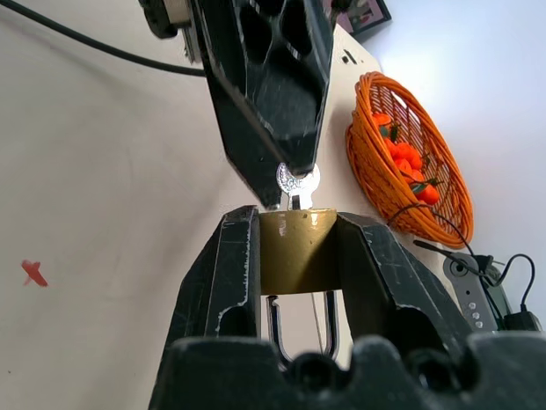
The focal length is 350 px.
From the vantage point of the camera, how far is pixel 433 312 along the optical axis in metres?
0.061

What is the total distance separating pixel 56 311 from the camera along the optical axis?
0.172 meters

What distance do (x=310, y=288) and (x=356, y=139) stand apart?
0.384 metres

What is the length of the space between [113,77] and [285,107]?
8.62 inches

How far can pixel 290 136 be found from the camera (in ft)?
0.292

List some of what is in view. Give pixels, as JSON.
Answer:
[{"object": "key", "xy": [294, 180]}]

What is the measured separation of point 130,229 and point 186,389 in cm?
19.1

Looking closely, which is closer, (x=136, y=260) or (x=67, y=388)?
(x=67, y=388)

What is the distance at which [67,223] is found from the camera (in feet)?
0.631

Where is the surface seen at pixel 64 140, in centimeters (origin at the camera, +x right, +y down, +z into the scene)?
(-12.8, -4.0, 21.0)

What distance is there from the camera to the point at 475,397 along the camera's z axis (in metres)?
0.042

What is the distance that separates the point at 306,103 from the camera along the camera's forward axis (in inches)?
3.39

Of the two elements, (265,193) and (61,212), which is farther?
(61,212)

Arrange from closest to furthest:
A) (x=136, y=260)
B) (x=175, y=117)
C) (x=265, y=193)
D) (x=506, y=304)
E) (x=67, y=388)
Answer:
(x=265, y=193)
(x=67, y=388)
(x=136, y=260)
(x=175, y=117)
(x=506, y=304)

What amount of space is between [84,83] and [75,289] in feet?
0.463

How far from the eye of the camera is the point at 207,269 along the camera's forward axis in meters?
0.069

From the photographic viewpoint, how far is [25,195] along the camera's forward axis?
0.183 meters

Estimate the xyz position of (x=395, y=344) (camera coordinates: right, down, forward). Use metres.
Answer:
(0.022, 0.026, 0.063)
